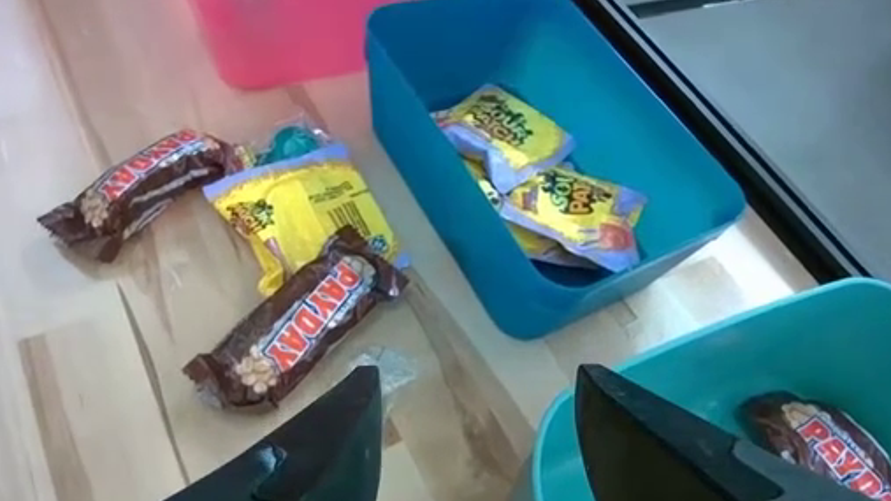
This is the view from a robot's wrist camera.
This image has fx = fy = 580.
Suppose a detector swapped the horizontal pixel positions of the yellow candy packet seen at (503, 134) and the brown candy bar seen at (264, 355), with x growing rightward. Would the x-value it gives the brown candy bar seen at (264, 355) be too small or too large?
too large
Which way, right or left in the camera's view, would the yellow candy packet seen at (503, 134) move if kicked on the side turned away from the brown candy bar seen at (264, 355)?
left
